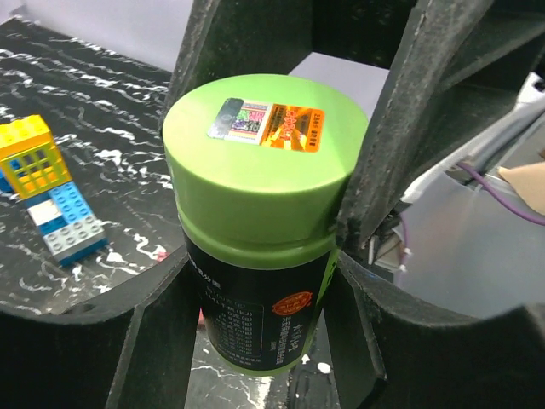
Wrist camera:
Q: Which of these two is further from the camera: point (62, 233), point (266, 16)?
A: Point (62, 233), it's more distant.
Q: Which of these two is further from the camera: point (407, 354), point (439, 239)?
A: Point (439, 239), it's more distant.
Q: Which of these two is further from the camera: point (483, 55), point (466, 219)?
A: Point (466, 219), it's more distant.
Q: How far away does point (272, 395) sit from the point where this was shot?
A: Estimated at 41.7 centimetres.
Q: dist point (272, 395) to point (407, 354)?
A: They're about 41.2 centimetres apart.
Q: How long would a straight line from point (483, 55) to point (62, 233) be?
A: Around 47.3 centimetres.
